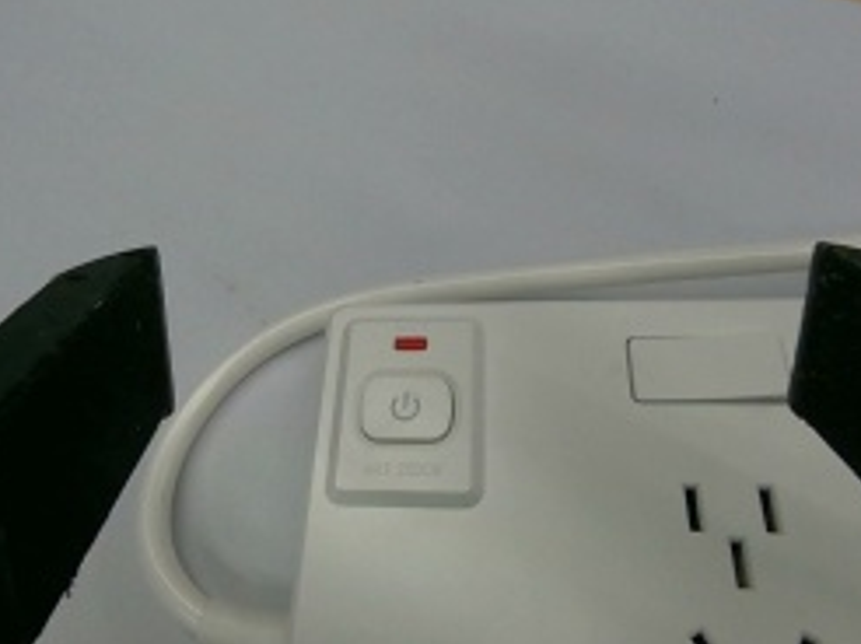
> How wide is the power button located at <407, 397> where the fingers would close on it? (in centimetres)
approximately 1.8cm
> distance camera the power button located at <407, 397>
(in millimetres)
approximately 148mm
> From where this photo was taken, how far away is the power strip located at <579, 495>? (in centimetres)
approximately 13.5cm
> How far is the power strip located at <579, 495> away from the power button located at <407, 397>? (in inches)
approximately 1.4in
